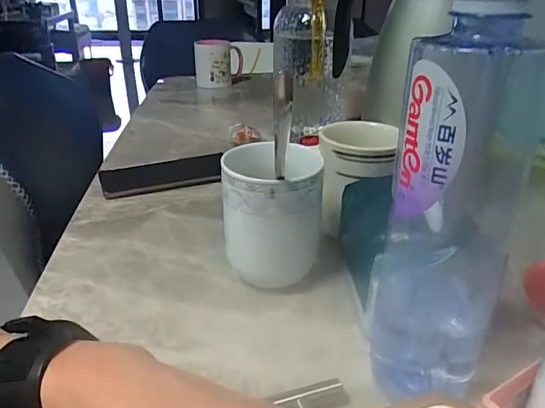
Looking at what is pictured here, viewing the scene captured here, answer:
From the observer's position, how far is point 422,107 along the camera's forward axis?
201 mm

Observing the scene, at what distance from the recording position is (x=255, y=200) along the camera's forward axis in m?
0.318

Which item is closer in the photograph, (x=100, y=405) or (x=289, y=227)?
(x=100, y=405)

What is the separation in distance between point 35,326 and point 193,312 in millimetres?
133

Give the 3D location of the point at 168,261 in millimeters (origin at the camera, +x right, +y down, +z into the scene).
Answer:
(-93, 51, 403)

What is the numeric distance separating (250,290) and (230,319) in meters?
0.039

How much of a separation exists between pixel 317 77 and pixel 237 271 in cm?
36.8

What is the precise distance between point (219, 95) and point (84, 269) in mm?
670

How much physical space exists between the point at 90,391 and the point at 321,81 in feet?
1.789

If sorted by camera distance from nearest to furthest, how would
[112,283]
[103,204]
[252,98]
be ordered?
[112,283] < [103,204] < [252,98]

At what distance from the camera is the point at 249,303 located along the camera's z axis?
13.87 inches

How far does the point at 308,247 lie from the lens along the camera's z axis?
0.351m

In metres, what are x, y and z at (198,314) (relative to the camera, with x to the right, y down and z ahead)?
(-0.056, 0.083, 0.340)

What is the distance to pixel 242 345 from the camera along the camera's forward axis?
31.3 centimetres

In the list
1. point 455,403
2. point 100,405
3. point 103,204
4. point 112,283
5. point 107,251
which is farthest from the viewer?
point 103,204

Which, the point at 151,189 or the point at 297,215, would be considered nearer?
the point at 297,215

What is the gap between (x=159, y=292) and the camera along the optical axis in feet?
1.207

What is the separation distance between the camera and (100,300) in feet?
1.171

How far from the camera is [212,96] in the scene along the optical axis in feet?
3.152

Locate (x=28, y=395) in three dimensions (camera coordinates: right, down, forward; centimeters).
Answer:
(-11.0, 8.6, 20.4)

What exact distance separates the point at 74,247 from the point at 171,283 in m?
0.114

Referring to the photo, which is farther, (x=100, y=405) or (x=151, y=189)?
(x=151, y=189)

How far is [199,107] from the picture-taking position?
888 millimetres
